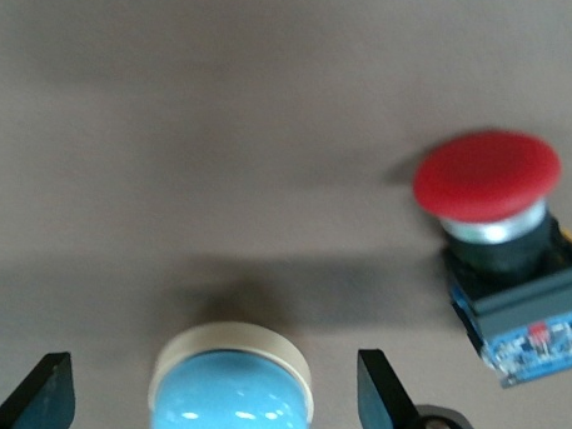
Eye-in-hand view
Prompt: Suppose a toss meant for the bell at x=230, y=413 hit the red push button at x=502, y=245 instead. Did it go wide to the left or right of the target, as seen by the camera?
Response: right

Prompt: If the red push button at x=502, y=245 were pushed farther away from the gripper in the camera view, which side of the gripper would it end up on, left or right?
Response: right

